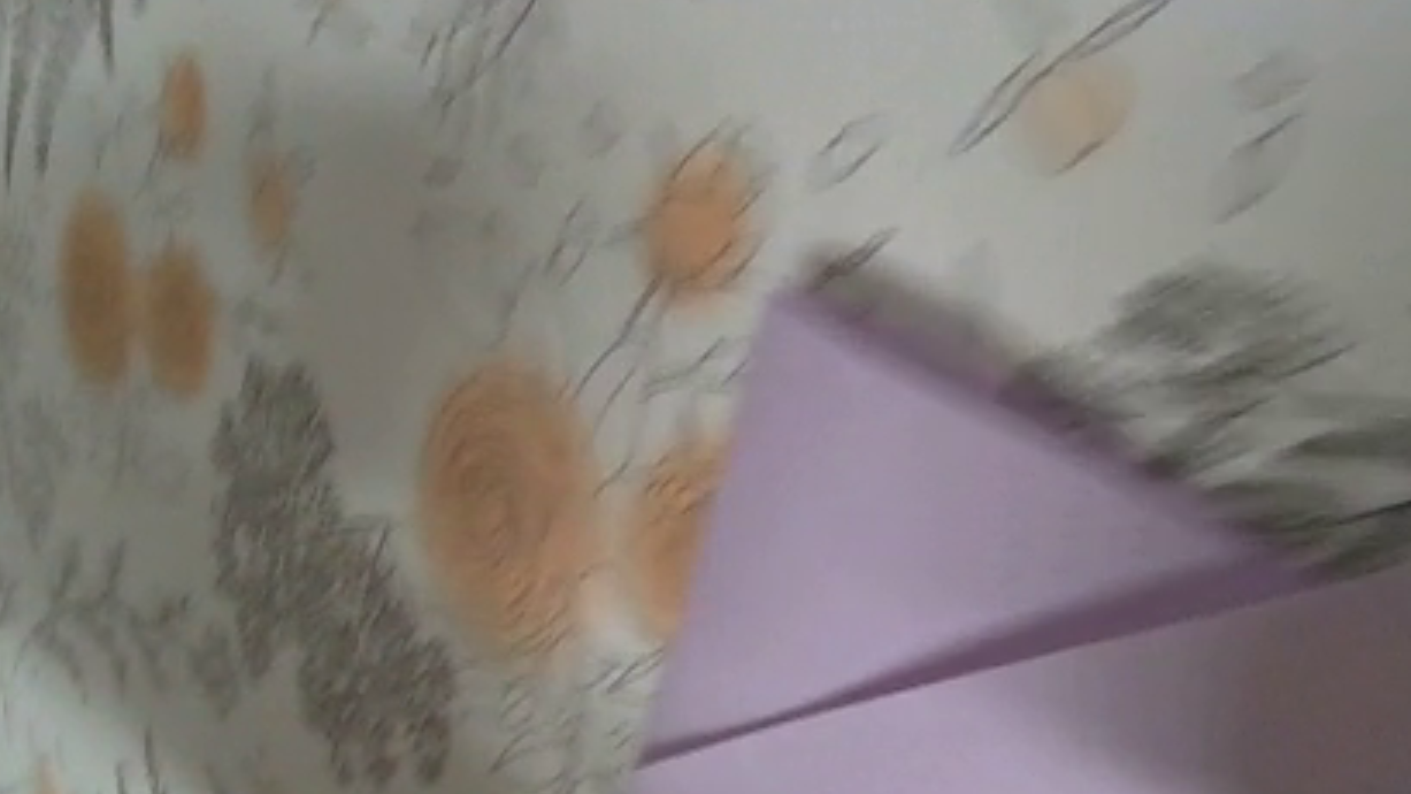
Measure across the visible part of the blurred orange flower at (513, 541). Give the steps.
True size ≈ 3.9 cm
Endpoints: (493, 360), (525, 648)
Apparent size = √((525 − 493)² + (648 − 360)²) = 290 px
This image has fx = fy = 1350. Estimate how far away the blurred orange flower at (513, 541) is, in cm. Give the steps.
Depth = focal length × true size / apparent size = 1350 × 3.9 / 290 = 18.2 cm
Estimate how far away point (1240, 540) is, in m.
0.11
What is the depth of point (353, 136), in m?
0.20
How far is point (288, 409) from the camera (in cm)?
22.4
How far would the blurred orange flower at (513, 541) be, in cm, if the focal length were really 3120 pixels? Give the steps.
Depth = focal length × true size / apparent size = 3120 × 3.9 / 290 = 42.0 cm
